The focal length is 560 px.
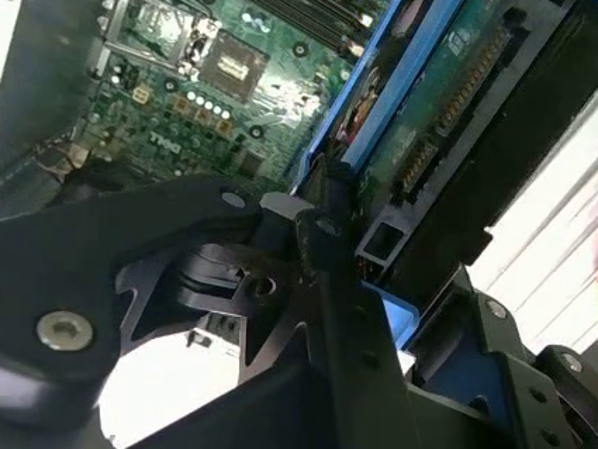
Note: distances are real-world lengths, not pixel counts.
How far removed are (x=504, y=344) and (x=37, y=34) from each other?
312 millimetres

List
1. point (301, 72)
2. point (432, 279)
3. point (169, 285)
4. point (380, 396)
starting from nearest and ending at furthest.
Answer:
1. point (380, 396)
2. point (169, 285)
3. point (432, 279)
4. point (301, 72)

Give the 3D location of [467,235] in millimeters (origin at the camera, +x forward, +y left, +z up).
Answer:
(121, -37, -2)

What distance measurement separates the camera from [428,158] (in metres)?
0.116

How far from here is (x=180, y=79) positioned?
44.3 cm

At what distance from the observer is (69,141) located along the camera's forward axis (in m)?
0.454

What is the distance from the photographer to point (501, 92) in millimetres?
108

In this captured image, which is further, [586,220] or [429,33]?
[586,220]

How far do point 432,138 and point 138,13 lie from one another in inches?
14.42

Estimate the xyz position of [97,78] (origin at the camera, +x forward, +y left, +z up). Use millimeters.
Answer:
(449, 155, 113)

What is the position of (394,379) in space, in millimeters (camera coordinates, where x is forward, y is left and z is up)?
(78, -14, -22)

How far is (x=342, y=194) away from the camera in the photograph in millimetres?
138

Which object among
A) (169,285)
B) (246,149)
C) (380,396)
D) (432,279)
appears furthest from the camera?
(246,149)

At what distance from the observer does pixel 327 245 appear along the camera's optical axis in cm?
10.9

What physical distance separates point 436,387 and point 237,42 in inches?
14.23

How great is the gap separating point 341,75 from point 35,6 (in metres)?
0.210

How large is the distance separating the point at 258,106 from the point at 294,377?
0.387m

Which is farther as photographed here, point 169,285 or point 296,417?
point 169,285

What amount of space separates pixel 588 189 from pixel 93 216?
0.483m

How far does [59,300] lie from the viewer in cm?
7.2

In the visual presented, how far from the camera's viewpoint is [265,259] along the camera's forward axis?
110mm

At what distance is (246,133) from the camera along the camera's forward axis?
0.460 m

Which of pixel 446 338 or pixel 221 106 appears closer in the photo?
pixel 446 338
